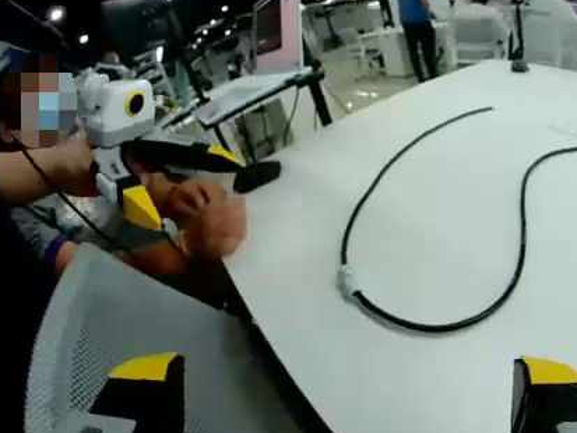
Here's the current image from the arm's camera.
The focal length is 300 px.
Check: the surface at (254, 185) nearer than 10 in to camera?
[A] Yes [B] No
[B]

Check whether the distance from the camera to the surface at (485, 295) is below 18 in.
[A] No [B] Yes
[B]

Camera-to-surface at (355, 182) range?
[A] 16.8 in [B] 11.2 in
[A]

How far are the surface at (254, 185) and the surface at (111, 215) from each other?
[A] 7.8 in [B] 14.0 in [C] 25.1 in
[B]

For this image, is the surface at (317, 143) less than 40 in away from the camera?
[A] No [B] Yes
[B]

